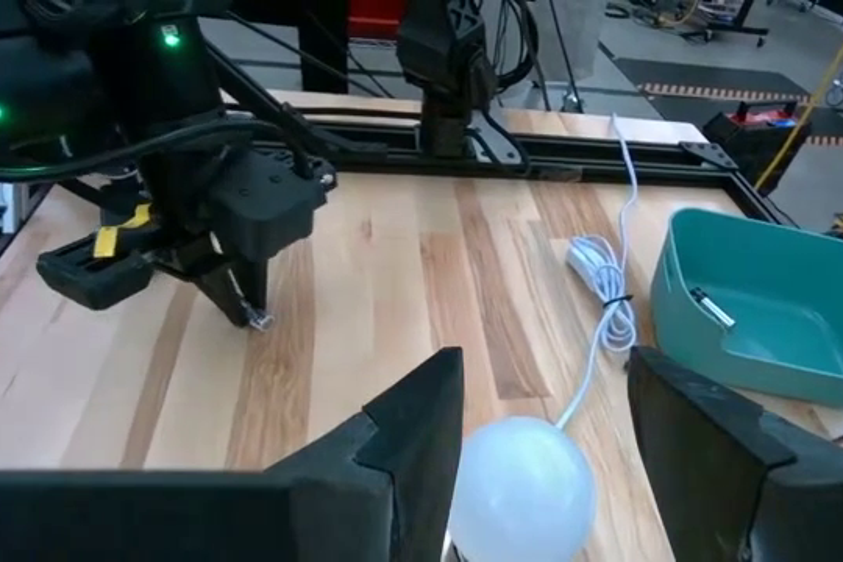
In the wrist cam, what up/down offset separates the end effector's pointing axis from the lamp bulb at (520, 484)? (Unit: cm) A rough figure will do. Positive means down.
7
What is the depth value of the lamp bulb at (520, 484)? (Unit: cm) A rough figure will do.
17
